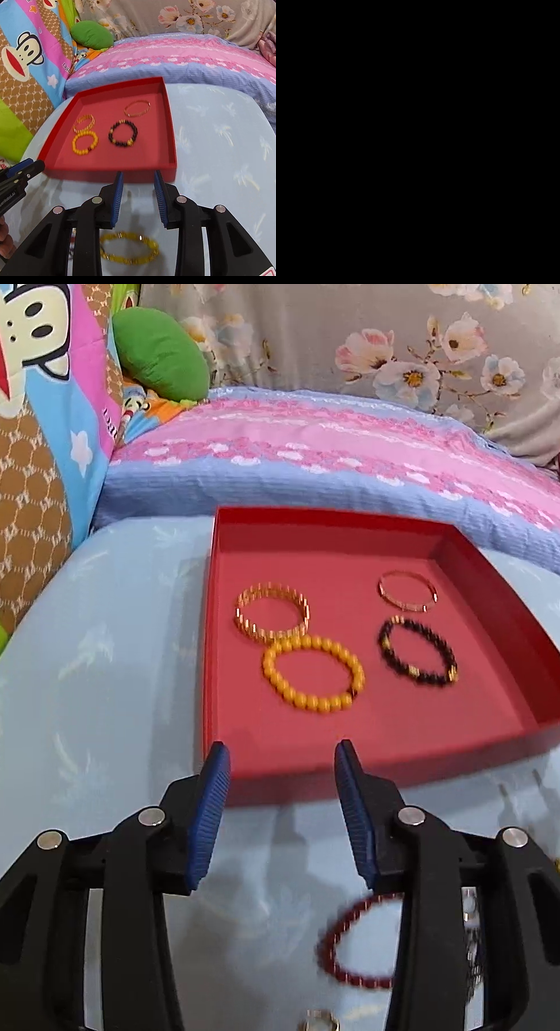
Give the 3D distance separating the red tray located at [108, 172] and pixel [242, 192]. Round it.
approx 8 inches
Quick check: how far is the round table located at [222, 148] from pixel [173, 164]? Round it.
About 5 inches.
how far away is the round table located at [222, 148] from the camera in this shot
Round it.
Depth: 7 inches.
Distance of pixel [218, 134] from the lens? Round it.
Approximately 8 inches.
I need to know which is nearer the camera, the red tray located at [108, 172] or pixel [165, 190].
Pixel [165, 190] is closer.
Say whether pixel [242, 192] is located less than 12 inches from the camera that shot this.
Yes.
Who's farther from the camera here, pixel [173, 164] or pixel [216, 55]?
My answer is pixel [216, 55].
